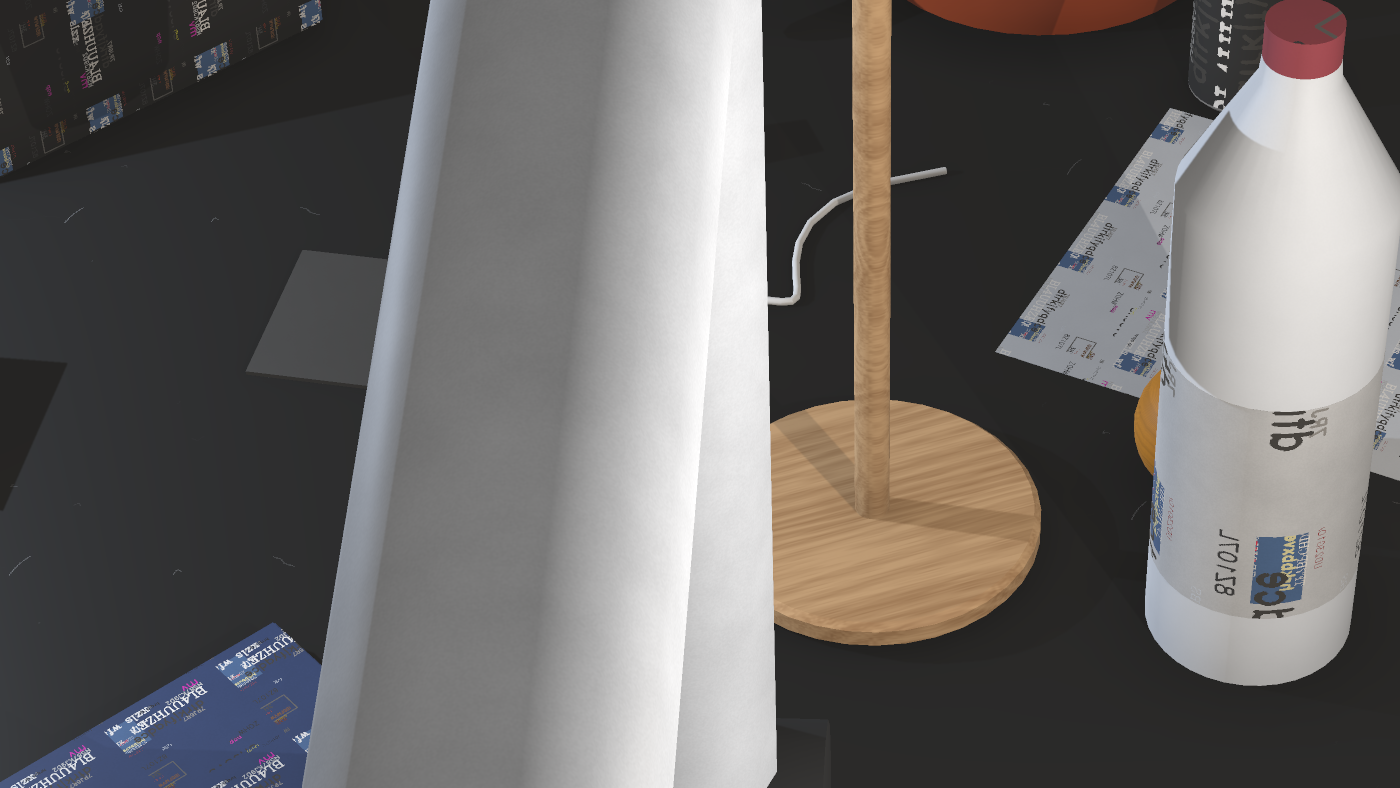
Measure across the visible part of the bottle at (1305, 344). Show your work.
True size: about 8.6 cm
Edge pixels: (1164, 334), (1384, 350)
Apparent size = sqrt((1384 - 1164)^2 + (350 - 334)^2) = 221 px
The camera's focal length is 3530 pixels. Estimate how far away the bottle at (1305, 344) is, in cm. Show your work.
Depth = focal length * true size / apparent size = 3530 * 8.6 / 221 = 137.4 cm
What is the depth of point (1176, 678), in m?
1.49
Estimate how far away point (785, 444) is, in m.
1.59
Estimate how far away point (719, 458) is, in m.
1.06
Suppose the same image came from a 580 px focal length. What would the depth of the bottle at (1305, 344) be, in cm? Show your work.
Depth = focal length * true size / apparent size = 580 * 8.6 / 221 = 22.6 cm
